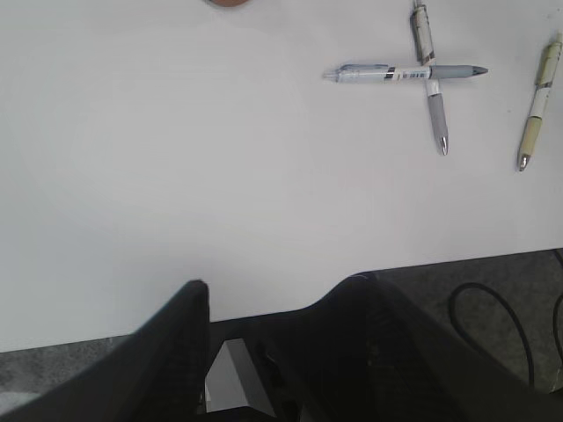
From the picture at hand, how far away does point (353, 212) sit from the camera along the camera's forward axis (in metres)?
0.38

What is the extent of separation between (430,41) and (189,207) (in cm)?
26.2

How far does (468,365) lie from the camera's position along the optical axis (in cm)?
7.7

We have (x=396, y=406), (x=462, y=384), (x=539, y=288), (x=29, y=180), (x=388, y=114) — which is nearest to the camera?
(x=462, y=384)

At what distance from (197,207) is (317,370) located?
1.483ft

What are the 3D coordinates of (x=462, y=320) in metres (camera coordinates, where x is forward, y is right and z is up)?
(1.253, 0.518, -0.356)

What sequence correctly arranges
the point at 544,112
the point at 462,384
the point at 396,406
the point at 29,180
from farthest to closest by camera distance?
the point at 544,112, the point at 29,180, the point at 396,406, the point at 462,384

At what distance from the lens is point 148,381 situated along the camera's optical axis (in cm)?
7.2

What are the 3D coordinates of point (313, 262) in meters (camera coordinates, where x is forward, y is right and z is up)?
(0.367, 0.027, -0.056)

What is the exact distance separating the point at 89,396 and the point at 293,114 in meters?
0.32

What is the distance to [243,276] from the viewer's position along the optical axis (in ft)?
1.15

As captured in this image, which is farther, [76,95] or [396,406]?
[76,95]

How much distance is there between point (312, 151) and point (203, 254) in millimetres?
126

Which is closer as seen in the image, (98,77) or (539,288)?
(98,77)

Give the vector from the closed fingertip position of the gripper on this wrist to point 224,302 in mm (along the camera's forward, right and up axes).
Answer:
(226, -48, -53)

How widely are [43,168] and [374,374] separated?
0.965 feet

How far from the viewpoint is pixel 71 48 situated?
32.9 cm

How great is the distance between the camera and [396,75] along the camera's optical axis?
0.39 m

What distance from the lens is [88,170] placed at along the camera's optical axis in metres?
0.33

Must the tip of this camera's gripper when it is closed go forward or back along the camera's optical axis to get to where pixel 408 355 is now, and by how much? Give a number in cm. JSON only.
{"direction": "back", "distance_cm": 3.3}

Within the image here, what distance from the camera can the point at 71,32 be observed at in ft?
1.08

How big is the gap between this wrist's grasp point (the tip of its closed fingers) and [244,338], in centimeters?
84.7

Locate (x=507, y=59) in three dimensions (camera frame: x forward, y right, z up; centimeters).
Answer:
(42.5, 21.9, 13.4)

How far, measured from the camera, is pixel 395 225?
15.26 inches

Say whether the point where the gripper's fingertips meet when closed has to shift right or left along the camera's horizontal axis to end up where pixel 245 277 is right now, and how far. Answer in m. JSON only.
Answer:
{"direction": "left", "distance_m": 0.032}

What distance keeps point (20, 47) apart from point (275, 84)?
0.19 metres

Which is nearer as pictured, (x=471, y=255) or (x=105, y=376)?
(x=105, y=376)
